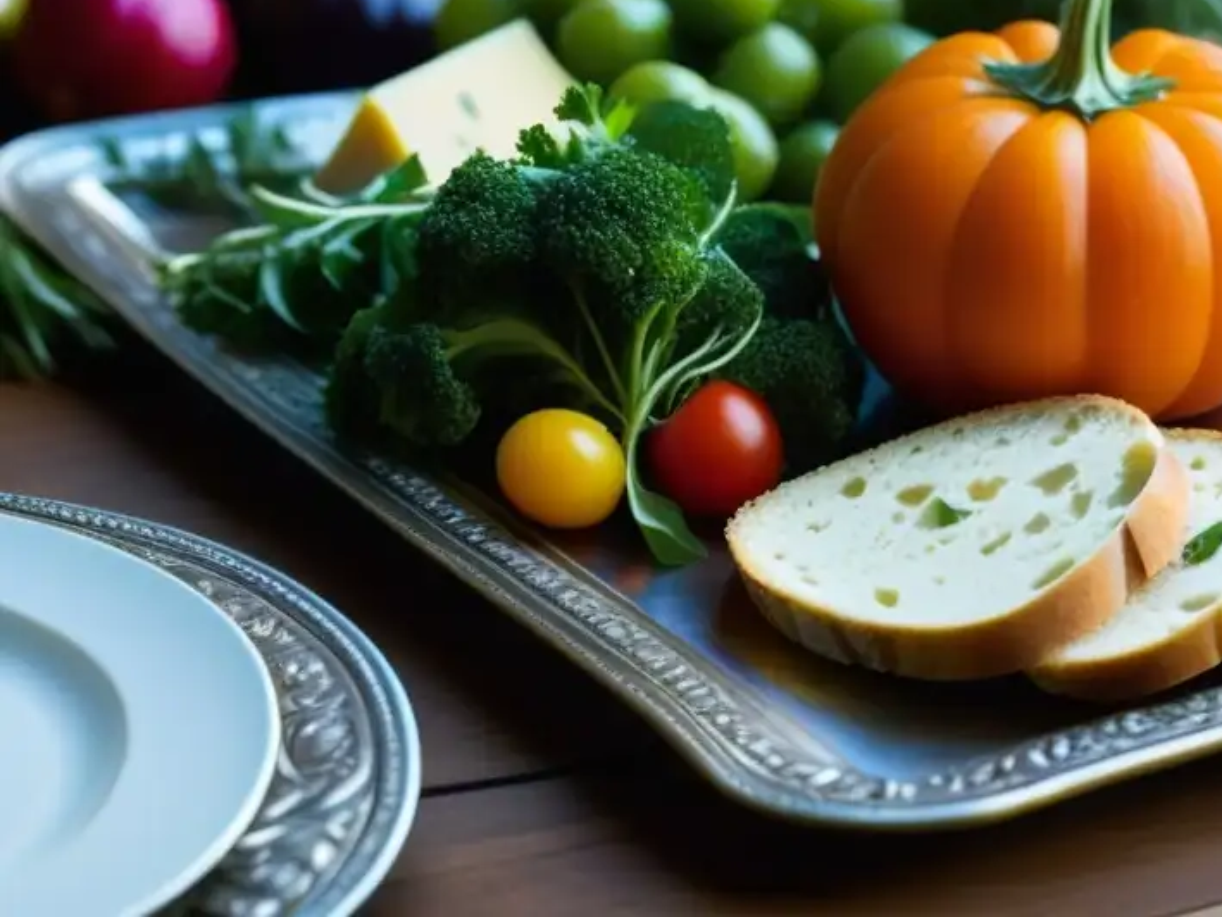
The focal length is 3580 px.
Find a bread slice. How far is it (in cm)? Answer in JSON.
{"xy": [967, 538], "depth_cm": 61.2}
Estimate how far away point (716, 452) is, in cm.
64.6
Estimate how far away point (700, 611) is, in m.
0.618
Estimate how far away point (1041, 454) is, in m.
0.629
